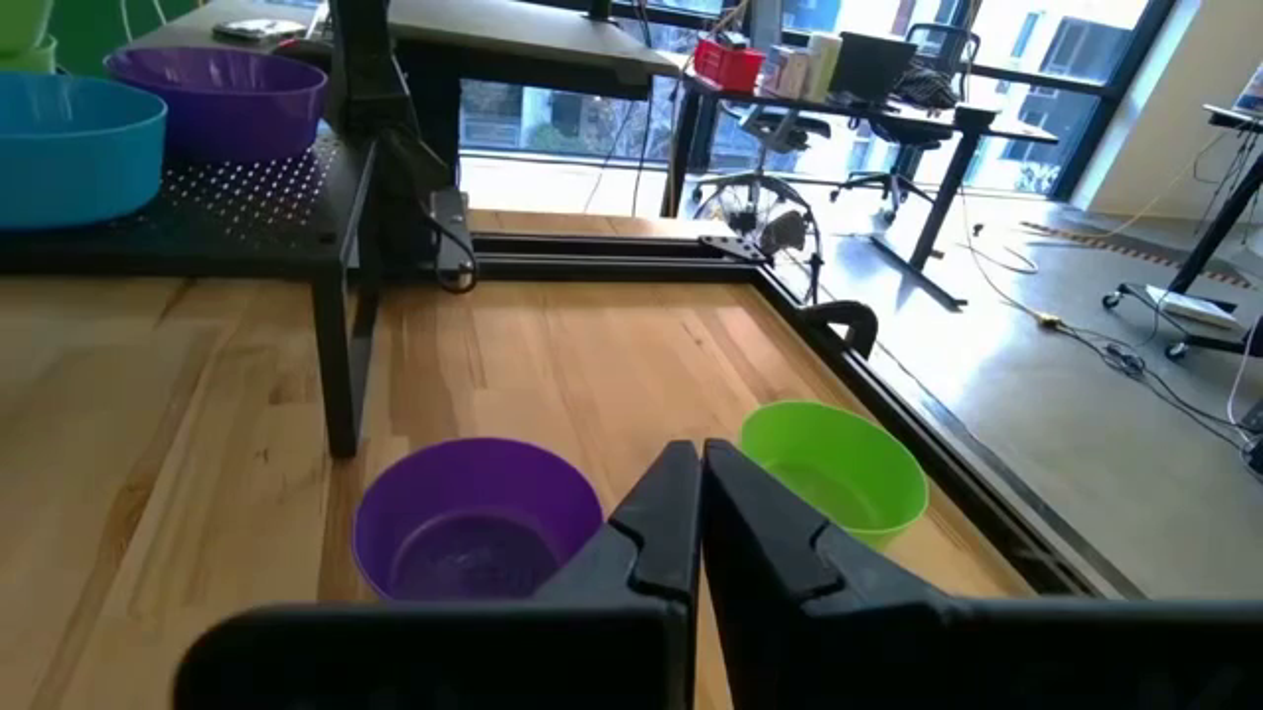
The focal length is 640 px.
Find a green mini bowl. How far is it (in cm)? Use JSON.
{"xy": [839, 462], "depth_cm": 44.1}
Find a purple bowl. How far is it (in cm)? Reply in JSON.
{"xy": [243, 97], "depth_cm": 37.2}
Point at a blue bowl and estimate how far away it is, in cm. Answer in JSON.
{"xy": [89, 115], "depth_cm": 33.8}
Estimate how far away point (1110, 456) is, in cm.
214.9
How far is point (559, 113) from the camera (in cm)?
333.7
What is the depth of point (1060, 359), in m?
2.72
